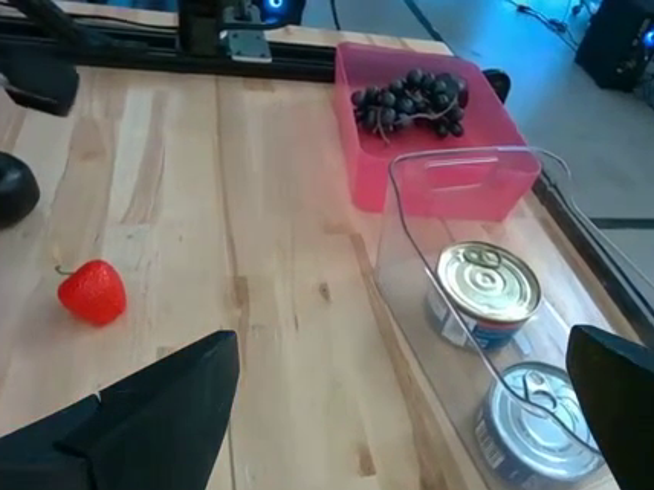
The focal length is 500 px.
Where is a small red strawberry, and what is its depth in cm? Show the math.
Location: (92, 289)
Edges: (74, 272), (118, 315)
Size in the image = sqrt((118 - 74)**2 + (315 - 272)**2) = 62 px
Actual size ~ 4.0 cm
Depth = focal length * actual size / size in the image = 500 * 4.0 / 62 = 32.3 cm
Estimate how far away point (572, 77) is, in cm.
329.0
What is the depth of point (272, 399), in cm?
33.3
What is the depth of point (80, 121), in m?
0.50
